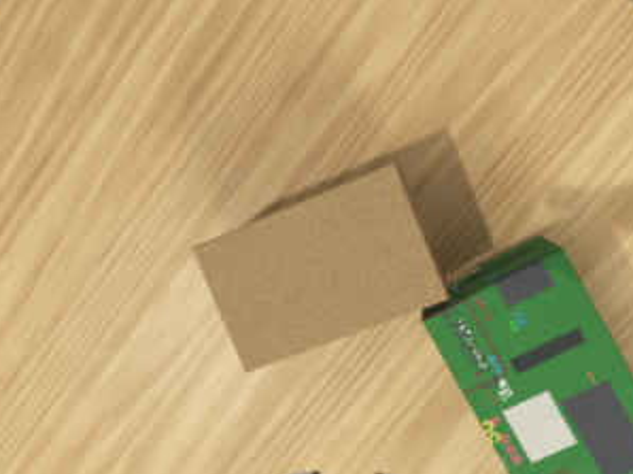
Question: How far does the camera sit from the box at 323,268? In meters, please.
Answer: ~0.255 m

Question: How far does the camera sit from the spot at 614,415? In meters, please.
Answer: ~0.235 m

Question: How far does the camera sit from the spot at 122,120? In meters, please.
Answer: ~0.324 m

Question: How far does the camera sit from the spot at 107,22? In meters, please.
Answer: ~0.320 m

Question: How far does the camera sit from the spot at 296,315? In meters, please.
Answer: ~0.260 m

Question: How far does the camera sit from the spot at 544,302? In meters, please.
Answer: ~0.236 m

